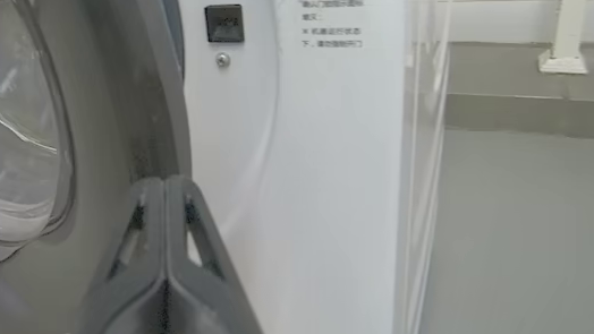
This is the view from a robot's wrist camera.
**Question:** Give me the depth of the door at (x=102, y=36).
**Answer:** about 181 millimetres

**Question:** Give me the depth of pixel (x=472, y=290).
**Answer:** about 826 millimetres

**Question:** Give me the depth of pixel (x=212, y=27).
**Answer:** about 326 millimetres

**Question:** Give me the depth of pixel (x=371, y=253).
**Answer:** about 358 millimetres

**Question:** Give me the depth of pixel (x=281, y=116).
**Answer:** about 324 millimetres

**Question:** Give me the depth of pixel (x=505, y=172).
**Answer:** about 1081 millimetres

